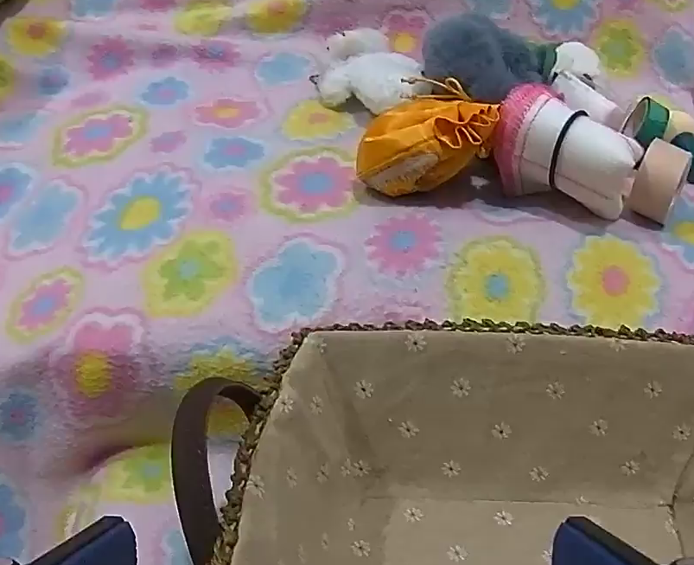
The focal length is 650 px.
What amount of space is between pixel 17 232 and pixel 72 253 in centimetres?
5.3

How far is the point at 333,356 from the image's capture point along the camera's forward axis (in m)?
0.296

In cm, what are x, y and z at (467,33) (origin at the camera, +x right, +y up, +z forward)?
(7.3, 15.4, 36.9)

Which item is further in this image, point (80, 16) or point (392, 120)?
point (80, 16)

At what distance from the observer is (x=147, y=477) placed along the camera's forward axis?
0.305m

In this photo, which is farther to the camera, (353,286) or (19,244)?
(19,244)

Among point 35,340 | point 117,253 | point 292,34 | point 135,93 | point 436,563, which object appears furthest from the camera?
point 292,34

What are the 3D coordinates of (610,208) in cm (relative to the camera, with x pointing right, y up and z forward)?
(14.7, 4.5, 33.9)

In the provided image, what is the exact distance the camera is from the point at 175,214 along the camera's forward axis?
364 mm

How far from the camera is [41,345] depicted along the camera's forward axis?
30.8cm

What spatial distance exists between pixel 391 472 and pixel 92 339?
168 millimetres

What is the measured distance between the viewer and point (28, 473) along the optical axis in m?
0.311

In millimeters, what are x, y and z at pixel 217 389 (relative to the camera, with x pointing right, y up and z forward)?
(-47, -38, 227)

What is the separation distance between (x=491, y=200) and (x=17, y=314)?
27.6 cm

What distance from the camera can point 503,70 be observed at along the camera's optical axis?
36.2 centimetres

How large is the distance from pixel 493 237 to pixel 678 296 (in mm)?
104

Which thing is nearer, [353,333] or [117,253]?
[353,333]

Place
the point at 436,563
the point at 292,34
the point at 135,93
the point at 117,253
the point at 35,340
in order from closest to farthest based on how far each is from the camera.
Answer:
the point at 436,563, the point at 35,340, the point at 117,253, the point at 135,93, the point at 292,34

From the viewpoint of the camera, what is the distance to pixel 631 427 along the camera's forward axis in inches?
11.47

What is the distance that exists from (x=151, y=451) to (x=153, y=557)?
0.203 ft

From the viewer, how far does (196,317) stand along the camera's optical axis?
0.313 m

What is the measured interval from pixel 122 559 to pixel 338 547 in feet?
0.599

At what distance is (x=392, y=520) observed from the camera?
0.306 metres
